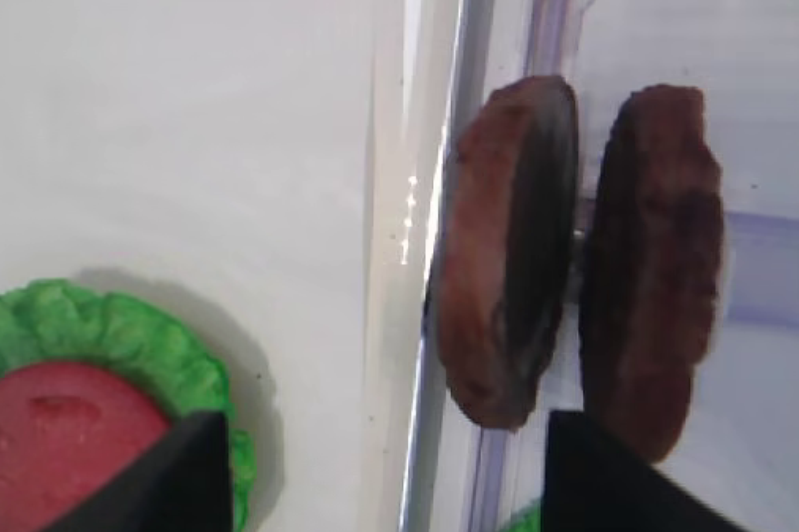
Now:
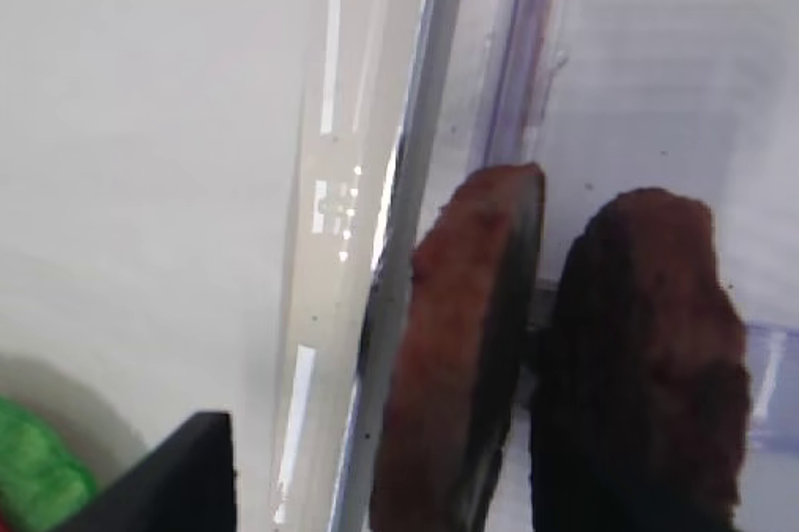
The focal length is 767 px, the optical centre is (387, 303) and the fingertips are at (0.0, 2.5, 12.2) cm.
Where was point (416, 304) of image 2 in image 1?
[462, 178]
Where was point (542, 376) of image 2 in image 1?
[587, 272]
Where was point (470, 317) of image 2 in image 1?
[501, 180]
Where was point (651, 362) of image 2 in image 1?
[645, 196]
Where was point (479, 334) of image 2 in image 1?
[510, 193]
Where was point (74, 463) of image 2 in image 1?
[209, 355]
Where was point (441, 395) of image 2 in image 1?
[483, 241]
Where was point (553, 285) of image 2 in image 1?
[593, 193]
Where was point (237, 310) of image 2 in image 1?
[330, 232]
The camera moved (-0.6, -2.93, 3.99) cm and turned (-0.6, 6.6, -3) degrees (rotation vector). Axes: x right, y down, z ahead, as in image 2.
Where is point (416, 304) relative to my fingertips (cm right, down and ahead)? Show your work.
Same point in image 1: (462, 178)
Lens distortion: small
Without the rotation = (462, 178) rotated by (0.6, -6.6, 3) degrees = (380, 172)
Disparity in y = 172 - 304 = -132 px
Pixels from centre = 172 - 303 = -131 px
Depth = (focal length × move down - pixels from centre × move ahead) / disparity = (767 × (-2.93) - (-131) × 3.99) / (-132) = (-2247.31 - (-522.69)) / (-132) = -1724.62 / (-132) = 13.1 cm
Right of the camera = (x - centre x) × depth / focal length = (416 - 387) × 13.1 / 767 = 0.5 cm
Down from the camera = (y - centre y) × depth / focal length = (304 - 303) × 13.1 / 767 = 0.0 cm
From the fingertips = (right, down, depth) - fingertips = (0.5, 0.0, 13.1) - (0.0, 2.5, 12.2) = (0.5, -2.5, 0.9) cm
Would closing now pinch that exact spot? no
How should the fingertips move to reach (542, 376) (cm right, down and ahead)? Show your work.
Same point in image 1: (587, 272)
Lens distortion: small
Without the rotation = (587, 272) rotated by (0.6, -6.6, 3) degrees = (497, 273)
Disparity in y = 273 - 376 = -103 px
Pixels from centre = 273 - 303 = -30 px
Depth = (focal length × move down - pixels from centre × move ahead) / disparity = (767 × (-2.93) - (-30) × 3.99) / (-103) = (-2247.31 - (-119.7)) / (-103) = -2127.61 / (-103) = 20.7 cm
Right of the camera = (x - centre x) × depth / focal length = (542 - 387) × 20.7 / 767 = 4.2 cm
Down from the camera = (y - centre y) × depth / focal length = (376 - 303) × 20.7 / 767 = 2.0 cm
From the fingertips = (right, down, depth) - fingertips = (4.2, 2.0, 20.7) - (0.0, 2.5, 12.2) = (4.2, -0.5, 8.5) cm
Would closing now pinch that exact spot? no
